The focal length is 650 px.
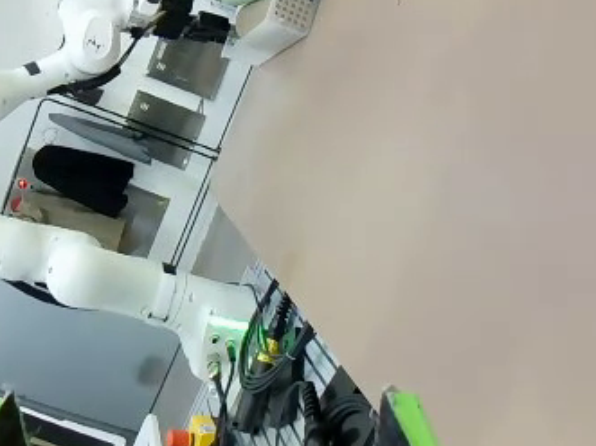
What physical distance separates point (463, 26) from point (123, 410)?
4.147 metres

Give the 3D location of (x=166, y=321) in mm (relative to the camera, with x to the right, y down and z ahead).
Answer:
(-227, 172, 1116)

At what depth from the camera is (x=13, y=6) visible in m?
3.575

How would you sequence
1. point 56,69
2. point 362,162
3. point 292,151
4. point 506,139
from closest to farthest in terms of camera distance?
1. point 506,139
2. point 362,162
3. point 292,151
4. point 56,69

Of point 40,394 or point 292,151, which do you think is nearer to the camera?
point 292,151

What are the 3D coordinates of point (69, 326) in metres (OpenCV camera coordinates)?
(-1.444, 0.669, 3.951)

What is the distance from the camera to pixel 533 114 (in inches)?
16.97

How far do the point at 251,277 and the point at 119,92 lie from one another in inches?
118.67

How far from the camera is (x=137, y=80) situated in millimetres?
3914

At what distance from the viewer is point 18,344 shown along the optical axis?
3913mm

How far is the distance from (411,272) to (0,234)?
2.384 feet

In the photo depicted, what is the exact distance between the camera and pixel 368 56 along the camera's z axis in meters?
0.742

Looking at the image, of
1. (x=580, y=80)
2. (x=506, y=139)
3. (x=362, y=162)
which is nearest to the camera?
(x=580, y=80)

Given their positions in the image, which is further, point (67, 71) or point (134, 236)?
point (134, 236)

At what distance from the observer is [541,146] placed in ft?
1.358

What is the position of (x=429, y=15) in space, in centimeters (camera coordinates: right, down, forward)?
(13.6, -20.6, 62.6)

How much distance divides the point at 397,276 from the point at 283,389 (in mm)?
474

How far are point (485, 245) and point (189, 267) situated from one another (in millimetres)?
4012

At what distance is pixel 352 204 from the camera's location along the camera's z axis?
65.3cm

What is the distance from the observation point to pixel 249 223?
3.106 feet

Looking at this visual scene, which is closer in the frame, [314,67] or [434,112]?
[434,112]

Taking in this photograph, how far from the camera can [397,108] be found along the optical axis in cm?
62.9

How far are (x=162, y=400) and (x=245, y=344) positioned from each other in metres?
3.173
